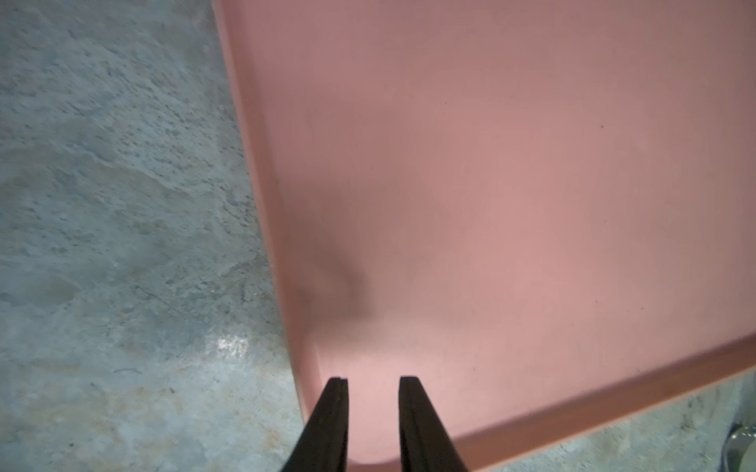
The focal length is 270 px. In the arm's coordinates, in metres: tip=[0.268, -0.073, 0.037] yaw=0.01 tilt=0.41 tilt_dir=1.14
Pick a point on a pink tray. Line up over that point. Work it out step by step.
Pink tray: at (502, 159)
Going straight down, the gripper lands at: (363, 347)
Gap right in the picture ≈ 0.065 m
Gap up in the picture ≈ 0.080 m
Picture right, in the arm's axes = (cos(yaw), sin(yaw)) = (cos(0.01), sin(0.01)) = (1.000, 0.010)
Picture up, in the arm's axes = (-sin(yaw), cos(yaw)) = (-0.010, 1.000)
Move = gap right · picture right + gap up · picture up = 0.065 · (1.000, 0.010) + 0.080 · (-0.010, 1.000) = (0.064, 0.081) m
Goal = tip + move = (0.268, -0.073) + (0.064, 0.081) = (0.332, 0.008) m
Length of the move = √(0.064² + 0.081²) = 0.103 m
Lined up to begin with (within 0.02 m)? 0.103 ≥ 0.02, so no
